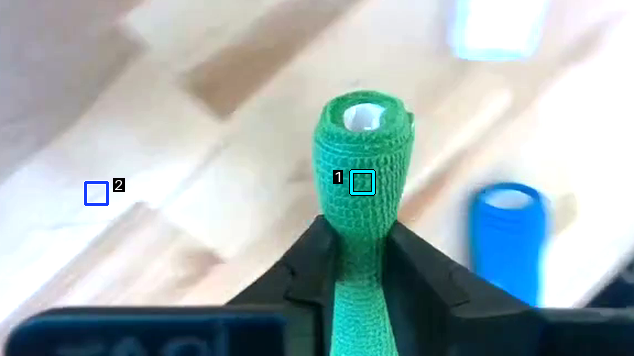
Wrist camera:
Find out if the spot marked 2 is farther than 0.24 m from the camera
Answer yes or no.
No

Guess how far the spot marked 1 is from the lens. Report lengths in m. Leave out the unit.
0.083

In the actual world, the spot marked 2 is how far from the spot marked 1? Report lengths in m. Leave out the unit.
0.097

